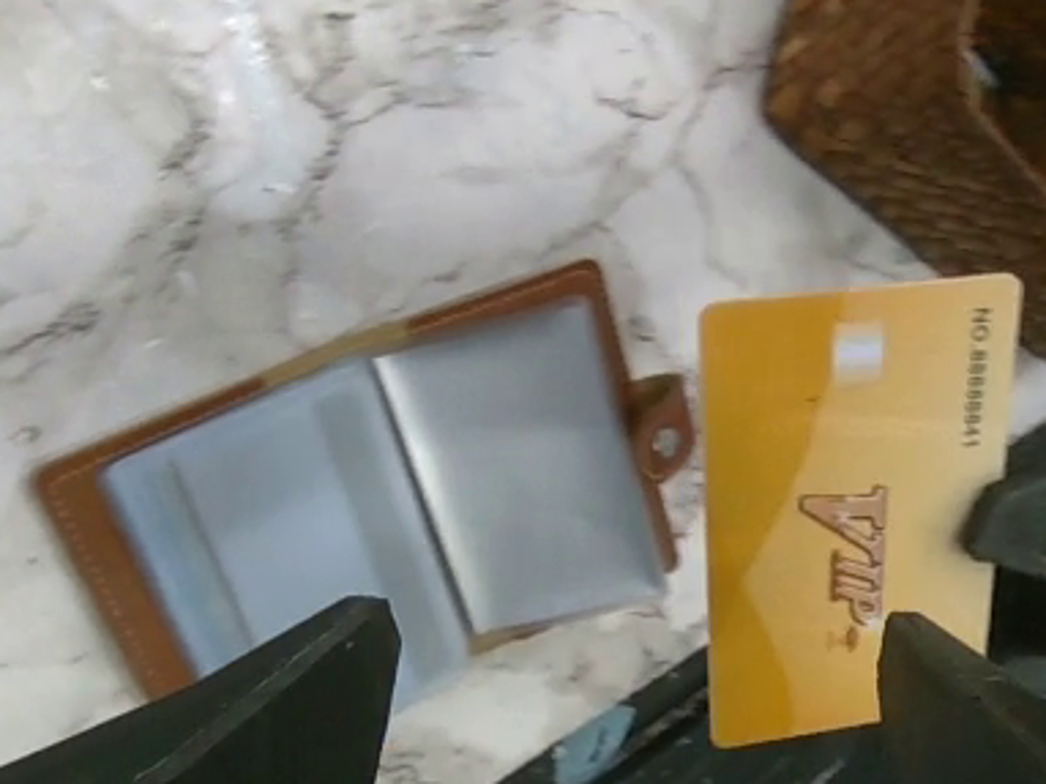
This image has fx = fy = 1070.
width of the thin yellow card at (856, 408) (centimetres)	4.6
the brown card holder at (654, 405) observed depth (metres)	0.303
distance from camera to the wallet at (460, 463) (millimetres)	300
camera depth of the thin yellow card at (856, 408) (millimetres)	178
